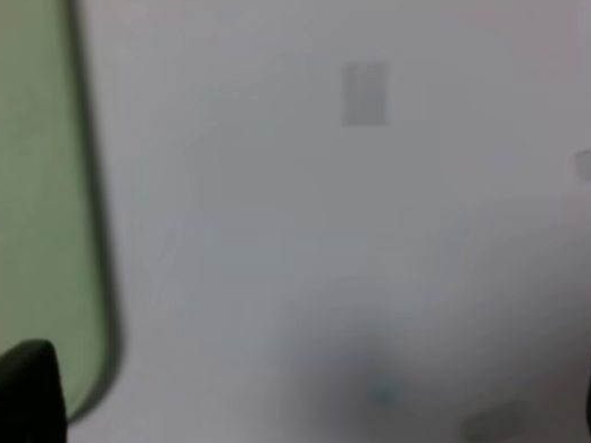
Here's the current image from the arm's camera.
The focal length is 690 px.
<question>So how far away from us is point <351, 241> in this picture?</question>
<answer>~298 millimetres</answer>
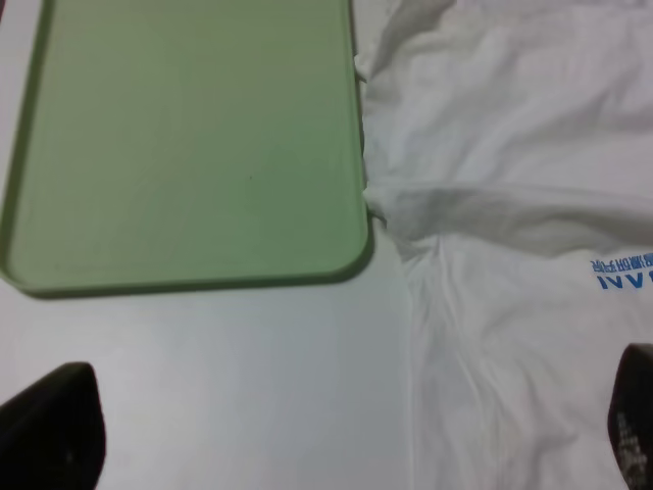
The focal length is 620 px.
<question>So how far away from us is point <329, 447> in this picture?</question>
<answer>~387 millimetres</answer>
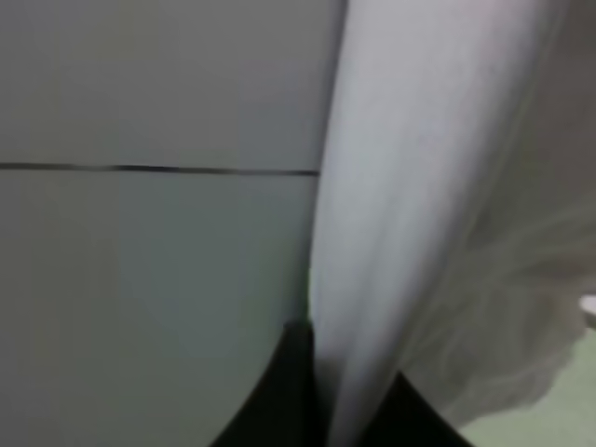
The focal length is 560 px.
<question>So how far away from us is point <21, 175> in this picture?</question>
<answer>~447 millimetres</answer>
